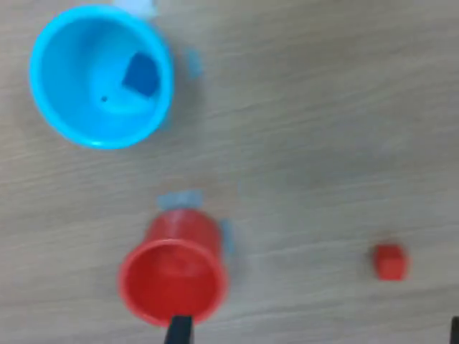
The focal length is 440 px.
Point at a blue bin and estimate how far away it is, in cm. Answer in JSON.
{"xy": [64, 107], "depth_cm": 33.9}
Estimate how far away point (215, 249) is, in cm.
38.4
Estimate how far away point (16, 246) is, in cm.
45.9
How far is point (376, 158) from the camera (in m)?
0.41
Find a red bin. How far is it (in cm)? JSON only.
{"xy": [178, 230], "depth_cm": 38.7}
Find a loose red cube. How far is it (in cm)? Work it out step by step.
Location: (390, 261)
Opposite edges: (389, 242), (389, 280)
Apparent size = 280 - 242 = 38 px
Actual size: about 3.7 cm
Depth = focal length * actual size / apparent size = 440 * 3.7 / 38 = 42.8 cm
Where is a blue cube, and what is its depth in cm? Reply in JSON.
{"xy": [140, 74], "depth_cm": 35.1}
